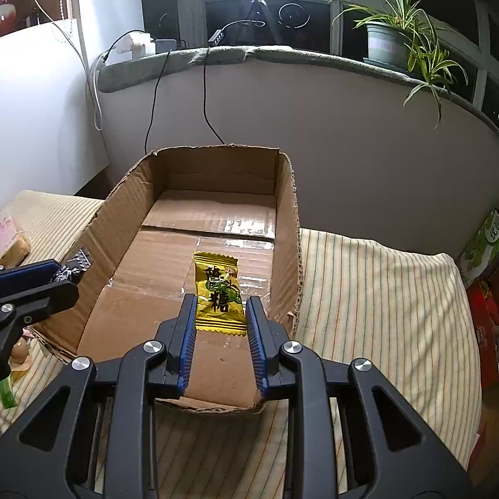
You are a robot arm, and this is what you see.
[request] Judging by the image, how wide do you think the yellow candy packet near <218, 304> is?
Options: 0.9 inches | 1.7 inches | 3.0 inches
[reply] 0.9 inches
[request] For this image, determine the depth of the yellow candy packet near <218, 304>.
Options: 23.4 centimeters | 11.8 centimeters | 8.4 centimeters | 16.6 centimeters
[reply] 11.8 centimeters
